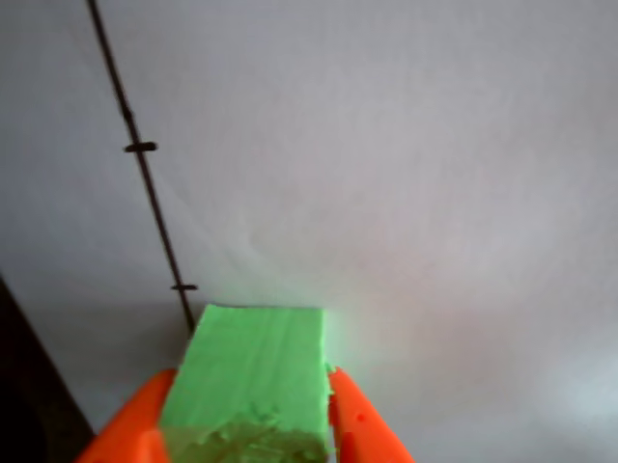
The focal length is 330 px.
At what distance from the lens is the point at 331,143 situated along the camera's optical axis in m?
0.080

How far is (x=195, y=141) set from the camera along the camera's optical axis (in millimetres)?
81

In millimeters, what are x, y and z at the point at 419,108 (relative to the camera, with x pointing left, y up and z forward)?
(-25, 29, 76)

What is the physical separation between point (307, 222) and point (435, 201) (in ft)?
0.111

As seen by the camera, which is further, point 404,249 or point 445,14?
point 404,249

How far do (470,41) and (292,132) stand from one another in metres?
0.042

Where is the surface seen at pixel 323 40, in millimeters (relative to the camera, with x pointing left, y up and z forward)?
(-4, 41, 70)

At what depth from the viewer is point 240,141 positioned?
0.080 meters

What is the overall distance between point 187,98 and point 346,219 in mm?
48

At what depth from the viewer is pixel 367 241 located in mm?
93

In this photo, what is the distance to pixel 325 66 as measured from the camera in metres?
0.072

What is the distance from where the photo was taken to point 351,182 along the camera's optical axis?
0.278 ft

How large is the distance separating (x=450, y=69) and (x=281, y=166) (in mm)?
43

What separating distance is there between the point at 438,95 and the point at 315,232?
4.4 cm

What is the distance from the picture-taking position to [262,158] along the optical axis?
0.270 feet

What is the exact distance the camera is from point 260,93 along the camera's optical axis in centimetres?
7.5

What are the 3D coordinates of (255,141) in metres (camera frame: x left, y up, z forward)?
(0.012, 0.023, 0.080)

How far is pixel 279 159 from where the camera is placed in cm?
8.2

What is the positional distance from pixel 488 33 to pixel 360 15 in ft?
0.087
